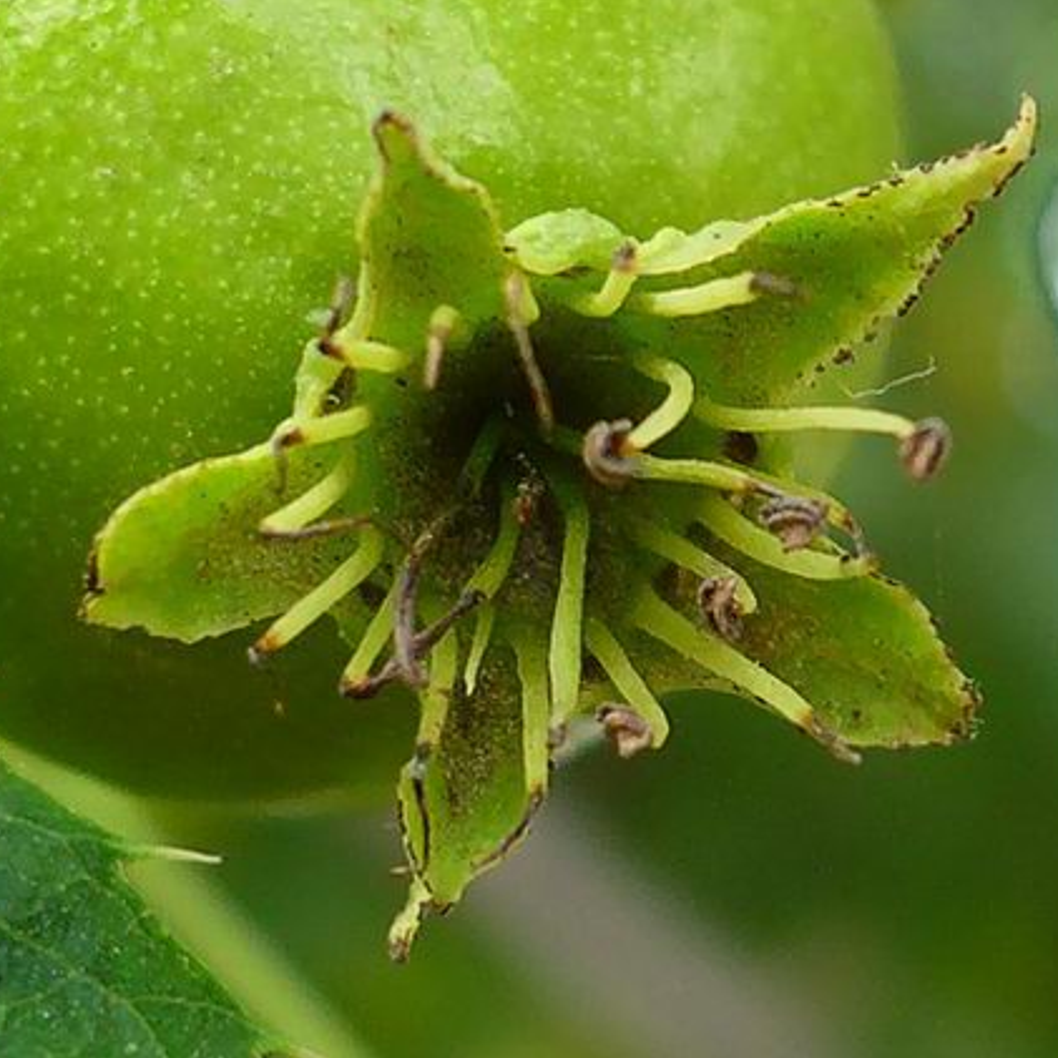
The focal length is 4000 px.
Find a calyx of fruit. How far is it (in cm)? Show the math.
Location: (566, 486)
Endpoints: (99, 621), (1026, 154)
Apparent size = sqrt((1026 - 99)^2 + (621 - 154)^2) = 1038 px
Actual size ≈ 1.5 cm
Depth = focal length * actual size / apparent size = 4000 * 1.5 / 1038 = 5.8 cm
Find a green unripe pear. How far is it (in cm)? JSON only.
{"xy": [209, 116], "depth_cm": 5.8}
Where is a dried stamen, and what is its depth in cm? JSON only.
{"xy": [840, 420], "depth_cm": 5.6}
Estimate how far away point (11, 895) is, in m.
0.06
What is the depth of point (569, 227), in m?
0.06
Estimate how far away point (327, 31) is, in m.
0.06
